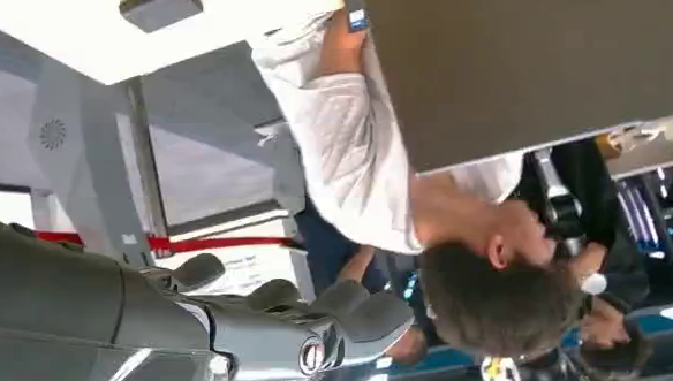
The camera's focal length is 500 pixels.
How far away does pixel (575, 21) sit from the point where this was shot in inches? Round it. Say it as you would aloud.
Thirteen inches.

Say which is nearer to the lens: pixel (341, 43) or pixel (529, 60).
Pixel (529, 60).

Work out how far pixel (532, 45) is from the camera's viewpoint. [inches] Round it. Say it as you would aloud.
Thirteen inches.

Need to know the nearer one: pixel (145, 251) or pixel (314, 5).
Pixel (314, 5).

